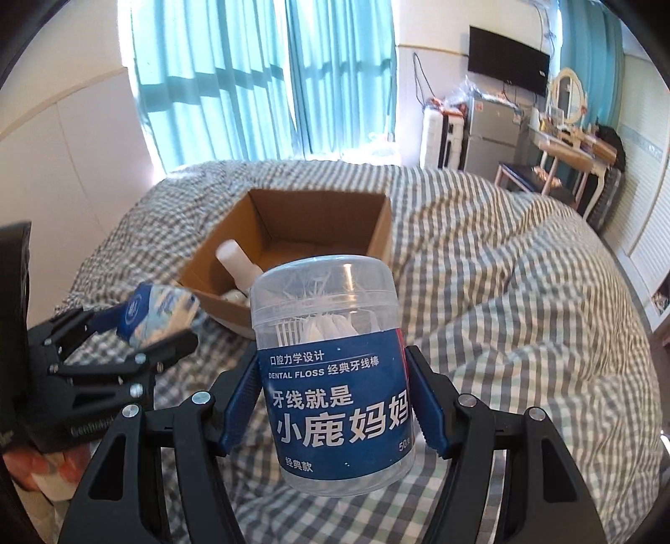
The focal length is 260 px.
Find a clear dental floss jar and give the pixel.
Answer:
(335, 376)

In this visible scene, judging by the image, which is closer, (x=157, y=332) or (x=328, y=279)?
(x=328, y=279)

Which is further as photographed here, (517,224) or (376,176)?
(376,176)

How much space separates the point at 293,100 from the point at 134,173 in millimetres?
1723

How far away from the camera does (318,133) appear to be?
213.2cm

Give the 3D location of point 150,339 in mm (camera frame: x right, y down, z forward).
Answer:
(-121, 38, 135)

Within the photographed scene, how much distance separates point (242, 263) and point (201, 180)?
49.0 centimetres

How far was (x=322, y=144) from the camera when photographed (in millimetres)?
2220

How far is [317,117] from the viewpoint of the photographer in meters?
2.015

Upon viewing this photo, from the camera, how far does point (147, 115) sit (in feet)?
2.193

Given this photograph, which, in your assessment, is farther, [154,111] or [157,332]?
[154,111]

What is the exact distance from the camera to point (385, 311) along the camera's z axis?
94 millimetres

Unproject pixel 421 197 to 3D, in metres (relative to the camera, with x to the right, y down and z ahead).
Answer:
(0.168, -0.161, 0.464)

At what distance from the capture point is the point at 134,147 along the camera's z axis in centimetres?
64.6

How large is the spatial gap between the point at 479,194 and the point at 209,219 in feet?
1.920

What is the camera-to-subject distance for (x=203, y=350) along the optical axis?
1.039 feet

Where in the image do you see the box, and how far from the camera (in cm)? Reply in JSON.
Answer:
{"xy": [381, 234], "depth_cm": 27.2}

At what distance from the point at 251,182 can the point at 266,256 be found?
1.022 ft

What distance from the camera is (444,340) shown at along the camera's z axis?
0.255 metres
